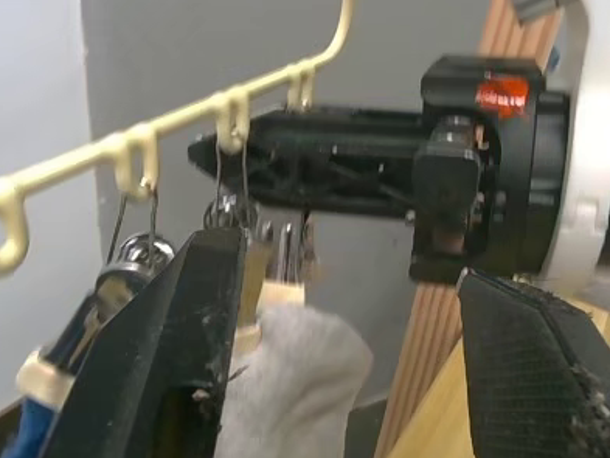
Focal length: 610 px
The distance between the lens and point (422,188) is 5.3 inches.
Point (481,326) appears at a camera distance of 3.8 inches.
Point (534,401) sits 2.9 inches from the camera.
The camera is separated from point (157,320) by 2.9 inches.
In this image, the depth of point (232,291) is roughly 3.1 inches.
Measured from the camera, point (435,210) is 5.5 inches away.
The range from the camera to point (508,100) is 5.5 inches.
